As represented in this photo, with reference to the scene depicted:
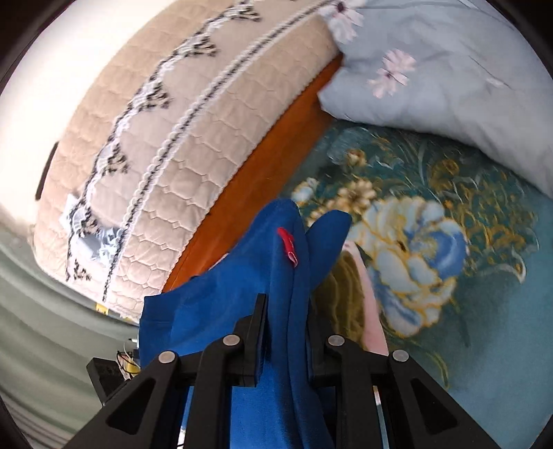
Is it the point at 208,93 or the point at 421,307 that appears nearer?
the point at 421,307

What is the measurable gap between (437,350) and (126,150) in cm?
61.5

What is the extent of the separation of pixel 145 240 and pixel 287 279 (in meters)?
0.488

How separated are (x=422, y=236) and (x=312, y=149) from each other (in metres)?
0.368

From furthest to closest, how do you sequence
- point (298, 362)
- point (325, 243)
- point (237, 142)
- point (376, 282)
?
point (237, 142), point (376, 282), point (325, 243), point (298, 362)

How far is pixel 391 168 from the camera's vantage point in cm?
30.1

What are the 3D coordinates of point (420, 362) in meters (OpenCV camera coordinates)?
(0.153, 0.131, 0.166)

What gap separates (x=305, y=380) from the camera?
2.88 inches

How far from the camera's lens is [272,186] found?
1.724 ft

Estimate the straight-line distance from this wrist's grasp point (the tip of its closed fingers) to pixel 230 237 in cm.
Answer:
45.7

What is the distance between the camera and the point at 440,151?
233 mm

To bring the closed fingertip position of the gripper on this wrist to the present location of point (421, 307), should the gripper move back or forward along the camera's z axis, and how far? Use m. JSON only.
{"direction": "forward", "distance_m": 0.065}

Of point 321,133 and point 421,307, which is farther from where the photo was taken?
point 321,133

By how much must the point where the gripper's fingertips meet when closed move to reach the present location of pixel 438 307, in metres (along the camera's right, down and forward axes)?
(0.175, 0.036, 0.050)

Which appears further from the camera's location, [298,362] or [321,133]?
[321,133]

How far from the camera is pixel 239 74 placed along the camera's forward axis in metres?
0.343

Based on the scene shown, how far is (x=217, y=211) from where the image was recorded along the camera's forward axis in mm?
510

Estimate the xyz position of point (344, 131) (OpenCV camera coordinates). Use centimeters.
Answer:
(15.3, -26.2, 43.5)

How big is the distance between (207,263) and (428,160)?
57.2 cm

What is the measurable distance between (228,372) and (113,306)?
686mm

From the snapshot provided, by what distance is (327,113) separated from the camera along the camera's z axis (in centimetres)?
45.3

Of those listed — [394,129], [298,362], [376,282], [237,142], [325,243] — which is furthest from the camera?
[237,142]

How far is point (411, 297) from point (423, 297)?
0.016m

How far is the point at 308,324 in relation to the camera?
0.089 metres

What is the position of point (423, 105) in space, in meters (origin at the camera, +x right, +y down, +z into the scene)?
(0.228, -0.217, 0.224)

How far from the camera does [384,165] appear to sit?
31.4cm

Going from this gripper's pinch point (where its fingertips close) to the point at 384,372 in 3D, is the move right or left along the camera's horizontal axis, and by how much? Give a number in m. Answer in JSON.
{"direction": "right", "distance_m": 0.036}
